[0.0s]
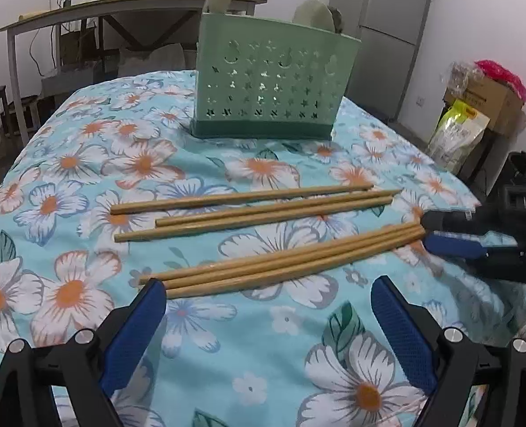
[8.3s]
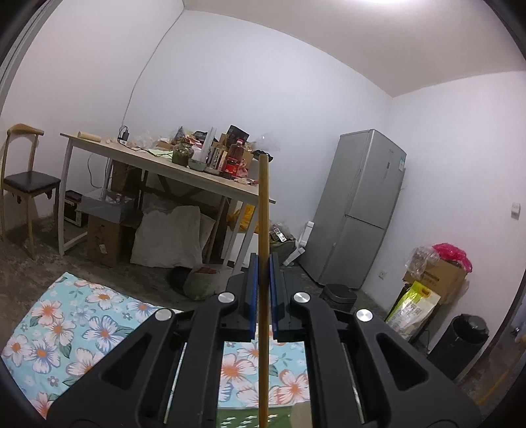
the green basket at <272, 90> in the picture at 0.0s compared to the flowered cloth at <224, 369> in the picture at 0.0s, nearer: flowered cloth
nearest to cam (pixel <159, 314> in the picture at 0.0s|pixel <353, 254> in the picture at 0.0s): pixel <159, 314> in the picture at 0.0s
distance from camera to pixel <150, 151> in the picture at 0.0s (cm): 23.4
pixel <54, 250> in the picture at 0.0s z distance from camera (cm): 14.1
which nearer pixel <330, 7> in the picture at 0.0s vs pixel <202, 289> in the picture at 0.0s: pixel <202, 289> in the picture at 0.0s
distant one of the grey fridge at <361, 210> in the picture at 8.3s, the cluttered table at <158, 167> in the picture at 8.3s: grey fridge
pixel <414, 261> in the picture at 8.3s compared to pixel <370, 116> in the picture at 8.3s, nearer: pixel <414, 261> in the picture at 8.3s
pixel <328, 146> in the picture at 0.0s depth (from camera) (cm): 32.2
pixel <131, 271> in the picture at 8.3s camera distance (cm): 104.1
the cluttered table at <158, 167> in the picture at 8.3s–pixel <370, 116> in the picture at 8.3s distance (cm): 271.0
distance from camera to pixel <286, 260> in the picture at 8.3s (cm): 213.2
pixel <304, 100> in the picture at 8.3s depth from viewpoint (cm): 211.9
